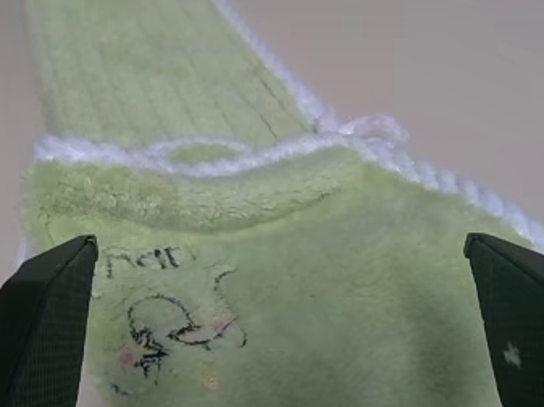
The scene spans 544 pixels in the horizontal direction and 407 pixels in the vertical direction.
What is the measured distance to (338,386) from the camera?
17.6 centimetres

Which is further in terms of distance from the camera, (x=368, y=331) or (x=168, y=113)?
(x=168, y=113)

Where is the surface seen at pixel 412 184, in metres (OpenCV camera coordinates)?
(0.047, -0.006, 0.217)

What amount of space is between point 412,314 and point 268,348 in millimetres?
44

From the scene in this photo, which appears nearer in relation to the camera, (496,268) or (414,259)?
(496,268)

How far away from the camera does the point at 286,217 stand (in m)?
0.211

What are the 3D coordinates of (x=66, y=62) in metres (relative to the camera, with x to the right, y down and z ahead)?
(-0.096, -0.066, 0.293)

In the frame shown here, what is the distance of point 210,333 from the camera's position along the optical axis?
18.2cm

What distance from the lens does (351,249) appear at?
0.203 meters

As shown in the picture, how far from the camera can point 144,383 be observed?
0.174 metres

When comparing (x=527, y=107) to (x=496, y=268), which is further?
(x=527, y=107)

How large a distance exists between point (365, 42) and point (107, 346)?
0.198 m

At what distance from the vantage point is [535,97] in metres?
0.279

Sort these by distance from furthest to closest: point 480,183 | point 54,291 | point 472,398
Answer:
point 480,183 → point 472,398 → point 54,291

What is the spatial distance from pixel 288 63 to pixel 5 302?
0.723ft

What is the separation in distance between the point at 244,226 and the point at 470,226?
72mm

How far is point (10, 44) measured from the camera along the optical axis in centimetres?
32.0

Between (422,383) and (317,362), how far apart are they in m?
0.029

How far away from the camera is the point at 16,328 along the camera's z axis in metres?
0.089

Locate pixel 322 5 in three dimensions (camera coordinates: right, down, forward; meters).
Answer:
(0.025, -0.102, 0.334)

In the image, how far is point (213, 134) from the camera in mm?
252

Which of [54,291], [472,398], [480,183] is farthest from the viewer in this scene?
[480,183]

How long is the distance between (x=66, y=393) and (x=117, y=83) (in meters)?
0.201
